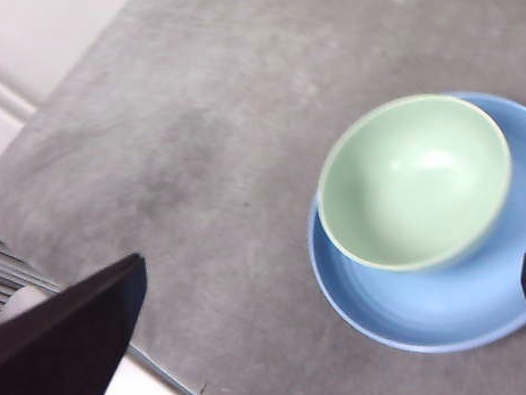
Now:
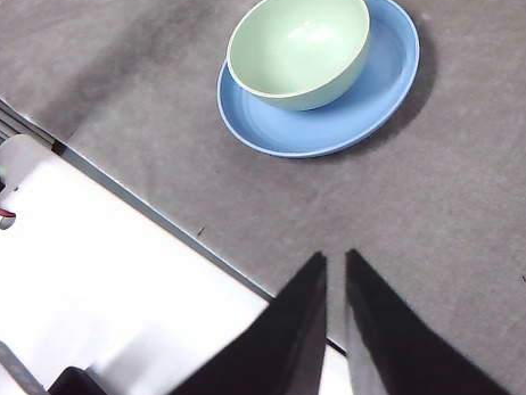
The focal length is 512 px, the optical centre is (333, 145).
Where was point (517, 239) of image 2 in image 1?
out of view
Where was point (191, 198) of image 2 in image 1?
[192, 348]
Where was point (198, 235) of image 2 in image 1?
[201, 394]
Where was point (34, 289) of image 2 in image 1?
out of view
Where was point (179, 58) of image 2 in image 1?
[174, 181]
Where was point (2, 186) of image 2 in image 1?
hidden
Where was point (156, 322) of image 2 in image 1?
out of view
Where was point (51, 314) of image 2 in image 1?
out of view
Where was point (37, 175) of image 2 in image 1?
hidden
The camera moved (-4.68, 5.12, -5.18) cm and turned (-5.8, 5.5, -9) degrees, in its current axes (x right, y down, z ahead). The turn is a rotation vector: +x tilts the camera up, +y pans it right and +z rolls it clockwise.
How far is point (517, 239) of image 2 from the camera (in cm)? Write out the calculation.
Same point in image 1: out of view, so can't triangulate
Depth ≈ 37.3 cm
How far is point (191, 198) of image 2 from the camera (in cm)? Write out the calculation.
Same point in image 1: (192, 348)
Lens distortion: small
Corrected for the turn = (192, 348) rotated by (5.8, -5.5, 9) degrees = (117, 268)
Shift in x = 117 - 191 = -74 px
Pixels from centre = 117 - 333 = -216 px
Depth = (focal length * move right - pixels from centre * move ahead) / shift = (512 * (-4.68) - (-216) * (-5.18)) / (-74) = (-2396.16 - 1118.88) / (-74) = -3515.04 / (-74) = 47.5 cm
